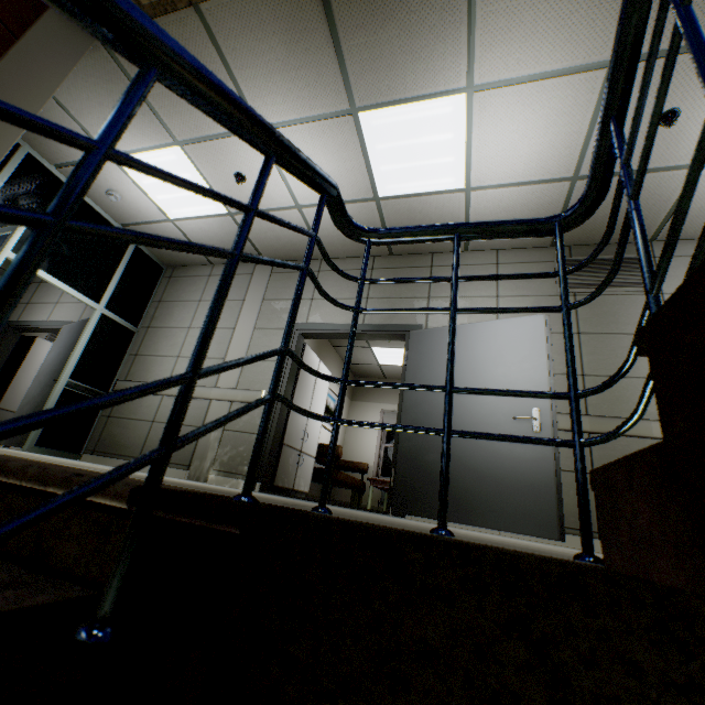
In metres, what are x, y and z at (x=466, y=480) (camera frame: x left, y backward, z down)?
(-1.04, -3.22, 1.17)

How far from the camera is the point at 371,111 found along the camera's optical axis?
3195 mm

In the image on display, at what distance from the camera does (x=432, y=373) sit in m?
3.86

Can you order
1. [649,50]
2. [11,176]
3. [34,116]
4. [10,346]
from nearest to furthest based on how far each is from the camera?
1. [34,116]
2. [649,50]
3. [11,176]
4. [10,346]

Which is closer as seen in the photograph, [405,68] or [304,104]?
[405,68]

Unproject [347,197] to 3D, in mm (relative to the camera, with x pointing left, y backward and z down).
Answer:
(58, -4133, -1815)

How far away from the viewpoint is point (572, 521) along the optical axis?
3.14 meters

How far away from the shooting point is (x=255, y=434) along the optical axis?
4.34 meters

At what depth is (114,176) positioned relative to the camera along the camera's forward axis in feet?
14.5

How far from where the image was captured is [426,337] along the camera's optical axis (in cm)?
409

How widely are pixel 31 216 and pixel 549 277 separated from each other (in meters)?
1.15

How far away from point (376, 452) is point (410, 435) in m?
5.36

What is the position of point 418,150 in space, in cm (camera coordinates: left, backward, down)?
(-64, -346, -198)

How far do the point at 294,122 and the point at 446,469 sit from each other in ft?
12.0

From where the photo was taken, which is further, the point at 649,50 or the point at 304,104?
the point at 304,104

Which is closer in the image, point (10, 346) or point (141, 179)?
point (141, 179)

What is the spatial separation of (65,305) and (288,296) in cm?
454

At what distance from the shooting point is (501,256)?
448 centimetres

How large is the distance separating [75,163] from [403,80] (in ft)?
13.4

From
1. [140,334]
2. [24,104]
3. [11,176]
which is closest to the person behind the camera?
[24,104]

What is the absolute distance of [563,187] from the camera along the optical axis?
11.7ft

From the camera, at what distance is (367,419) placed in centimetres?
926

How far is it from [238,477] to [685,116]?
5418 mm
